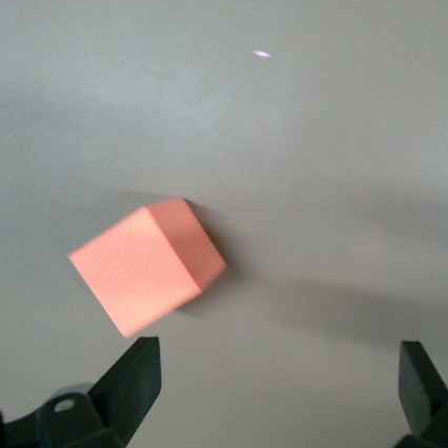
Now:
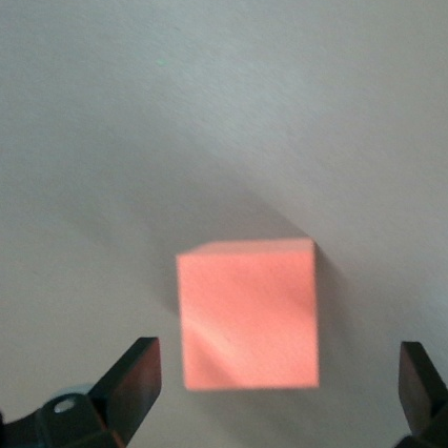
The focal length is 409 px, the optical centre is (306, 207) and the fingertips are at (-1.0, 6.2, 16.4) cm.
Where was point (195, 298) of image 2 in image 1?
[102, 281]
